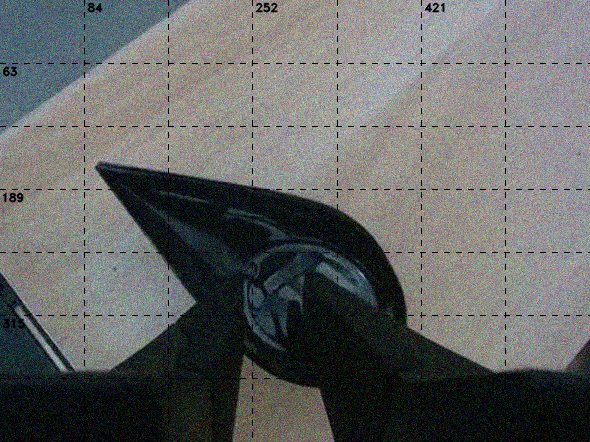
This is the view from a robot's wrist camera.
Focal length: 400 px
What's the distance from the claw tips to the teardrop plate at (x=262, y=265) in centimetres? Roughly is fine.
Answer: roughly 1 cm
